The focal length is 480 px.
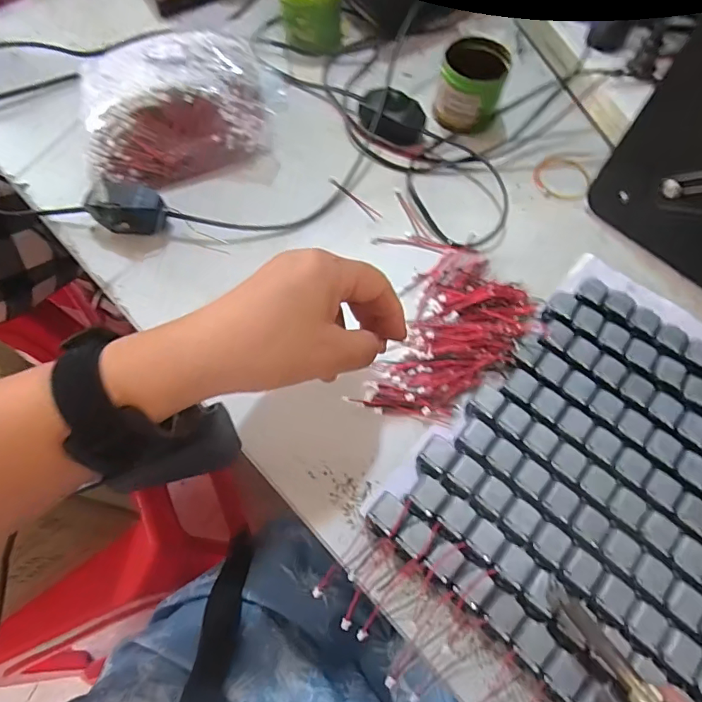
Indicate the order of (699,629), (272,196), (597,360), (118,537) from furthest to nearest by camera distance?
(118,537) > (272,196) > (597,360) > (699,629)

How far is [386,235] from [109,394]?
9.59 inches

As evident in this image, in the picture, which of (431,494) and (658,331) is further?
(658,331)

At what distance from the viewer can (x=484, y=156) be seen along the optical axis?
40.2cm

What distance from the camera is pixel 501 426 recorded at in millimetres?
300

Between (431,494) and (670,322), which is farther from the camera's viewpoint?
(670,322)

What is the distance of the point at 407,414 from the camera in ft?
1.045

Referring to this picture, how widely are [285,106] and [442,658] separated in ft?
1.436

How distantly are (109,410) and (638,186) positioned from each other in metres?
0.371

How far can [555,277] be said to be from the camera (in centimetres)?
35.8

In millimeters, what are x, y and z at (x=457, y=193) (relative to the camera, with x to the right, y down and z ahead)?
(88, -129, 394)

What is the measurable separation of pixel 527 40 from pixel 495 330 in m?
0.334

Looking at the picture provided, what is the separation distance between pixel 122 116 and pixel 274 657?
0.443m

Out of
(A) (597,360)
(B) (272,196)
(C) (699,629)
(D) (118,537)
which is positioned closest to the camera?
(C) (699,629)

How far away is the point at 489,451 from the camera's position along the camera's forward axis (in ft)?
0.963

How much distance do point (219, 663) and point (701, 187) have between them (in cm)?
49.2

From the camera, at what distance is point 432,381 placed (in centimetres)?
32.0

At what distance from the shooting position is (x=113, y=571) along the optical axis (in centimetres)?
55.4

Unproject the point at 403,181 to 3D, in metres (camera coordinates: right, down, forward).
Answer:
(0.043, -0.139, 0.397)

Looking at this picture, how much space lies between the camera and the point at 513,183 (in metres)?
0.400

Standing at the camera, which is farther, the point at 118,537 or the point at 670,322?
the point at 118,537

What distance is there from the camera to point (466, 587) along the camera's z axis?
262 mm

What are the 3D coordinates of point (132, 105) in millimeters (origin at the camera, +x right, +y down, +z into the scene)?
(-169, -189, 372)
